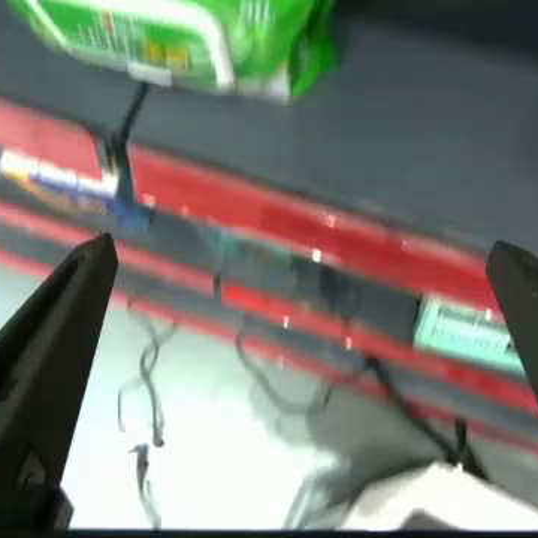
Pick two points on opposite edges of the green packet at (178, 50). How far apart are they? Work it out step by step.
True span ~ 16.3 cm
Endpoints: (66, 50), (334, 50)
Span in the image = 334 - 66 = 268 px
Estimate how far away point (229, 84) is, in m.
0.289
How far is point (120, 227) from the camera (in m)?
0.649
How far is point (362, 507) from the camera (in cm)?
100.4
